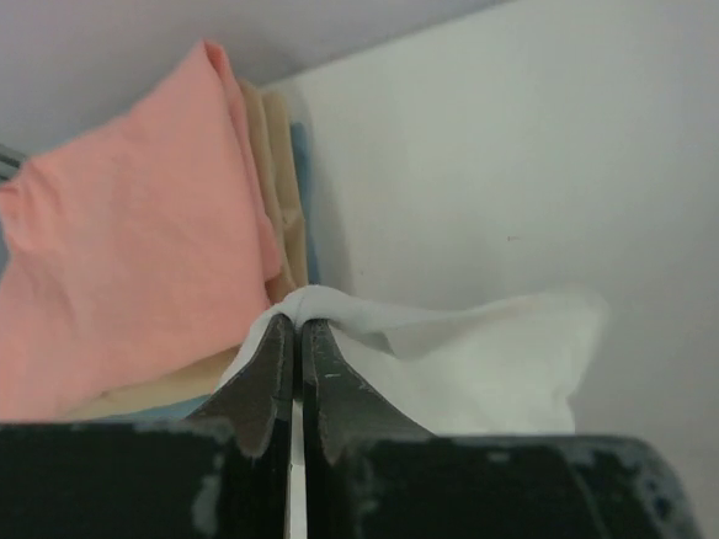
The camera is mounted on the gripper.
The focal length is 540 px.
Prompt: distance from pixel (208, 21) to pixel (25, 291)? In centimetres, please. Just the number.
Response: 25

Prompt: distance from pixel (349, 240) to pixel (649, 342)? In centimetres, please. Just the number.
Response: 20

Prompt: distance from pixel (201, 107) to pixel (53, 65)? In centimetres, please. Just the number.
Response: 18

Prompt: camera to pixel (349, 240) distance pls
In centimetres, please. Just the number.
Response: 40

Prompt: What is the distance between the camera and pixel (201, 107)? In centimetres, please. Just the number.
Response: 35

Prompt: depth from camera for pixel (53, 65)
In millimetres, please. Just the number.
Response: 421

